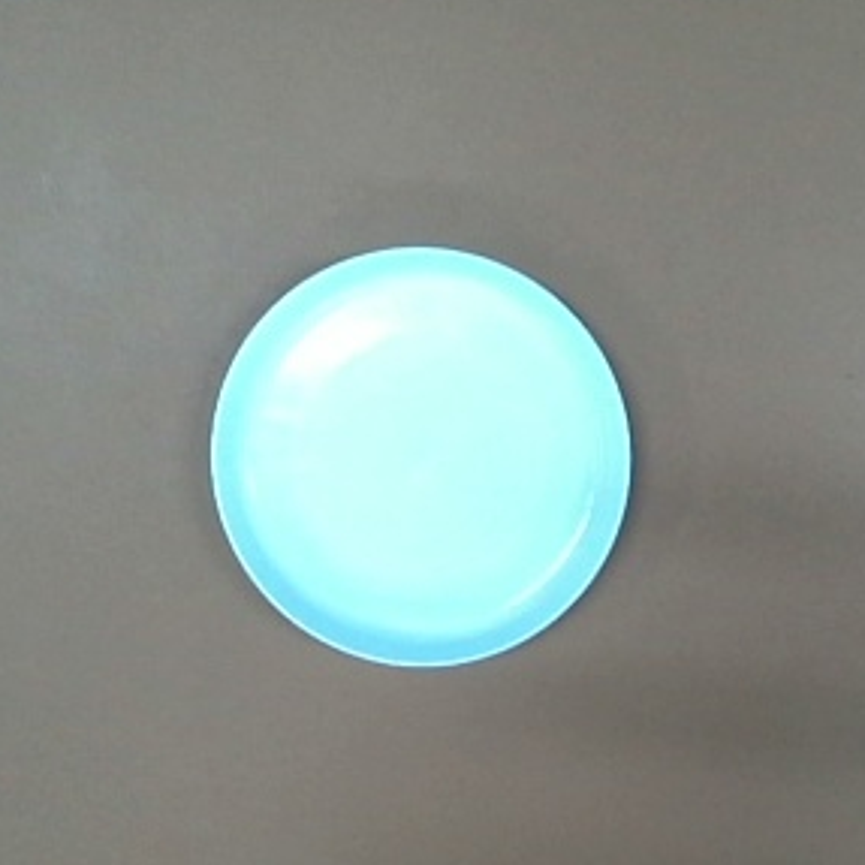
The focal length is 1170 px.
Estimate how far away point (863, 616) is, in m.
0.565
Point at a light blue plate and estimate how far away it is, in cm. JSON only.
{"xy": [420, 444], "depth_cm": 53.1}
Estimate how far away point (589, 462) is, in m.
0.532
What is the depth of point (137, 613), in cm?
53.9
